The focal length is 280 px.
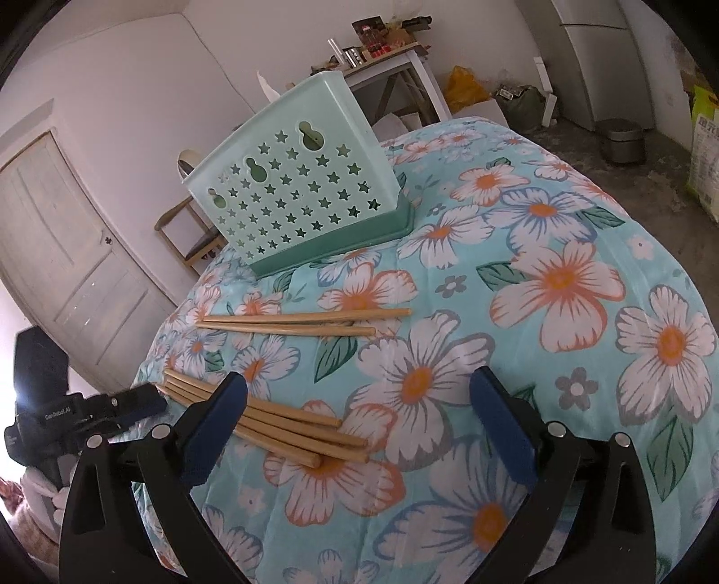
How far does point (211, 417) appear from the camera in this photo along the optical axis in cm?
7.9

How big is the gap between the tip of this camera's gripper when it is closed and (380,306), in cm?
4.9

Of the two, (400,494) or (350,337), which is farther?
(350,337)

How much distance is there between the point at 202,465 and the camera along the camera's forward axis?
67 mm

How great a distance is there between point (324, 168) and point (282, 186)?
42 mm

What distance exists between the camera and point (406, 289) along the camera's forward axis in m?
0.163

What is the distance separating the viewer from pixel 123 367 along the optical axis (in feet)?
4.152

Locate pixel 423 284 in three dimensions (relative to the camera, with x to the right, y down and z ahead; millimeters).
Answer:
(40, -8, 159)

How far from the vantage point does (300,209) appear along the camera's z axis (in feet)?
0.742

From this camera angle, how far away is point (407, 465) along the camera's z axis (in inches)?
3.62

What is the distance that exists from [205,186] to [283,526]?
0.274m

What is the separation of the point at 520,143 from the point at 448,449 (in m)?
0.303

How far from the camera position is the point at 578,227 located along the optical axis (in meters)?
0.119

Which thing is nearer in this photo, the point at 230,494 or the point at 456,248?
the point at 230,494

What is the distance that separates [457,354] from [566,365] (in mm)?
50

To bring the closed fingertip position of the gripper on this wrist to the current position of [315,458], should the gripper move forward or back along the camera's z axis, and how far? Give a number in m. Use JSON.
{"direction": "back", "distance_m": 0.020}

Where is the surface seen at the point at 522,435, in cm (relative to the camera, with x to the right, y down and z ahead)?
(4.8, 4.0, 6.2)

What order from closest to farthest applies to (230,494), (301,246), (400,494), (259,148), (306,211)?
(400,494) → (230,494) → (259,148) → (306,211) → (301,246)

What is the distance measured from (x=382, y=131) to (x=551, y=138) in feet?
3.648

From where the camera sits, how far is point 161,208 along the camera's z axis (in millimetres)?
1457

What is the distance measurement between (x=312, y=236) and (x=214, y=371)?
14.6 cm

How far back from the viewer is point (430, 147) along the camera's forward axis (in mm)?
302

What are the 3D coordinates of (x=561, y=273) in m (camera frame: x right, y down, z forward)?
(0.104, -0.012, 0.111)

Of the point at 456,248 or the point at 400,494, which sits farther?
the point at 456,248

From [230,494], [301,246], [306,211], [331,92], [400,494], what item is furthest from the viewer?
[301,246]

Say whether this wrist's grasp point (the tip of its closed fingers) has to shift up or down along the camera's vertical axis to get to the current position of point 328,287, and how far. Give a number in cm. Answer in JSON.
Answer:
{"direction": "up", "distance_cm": 4.3}

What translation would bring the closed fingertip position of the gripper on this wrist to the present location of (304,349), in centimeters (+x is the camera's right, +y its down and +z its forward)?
(-3.4, -0.3, 4.0)
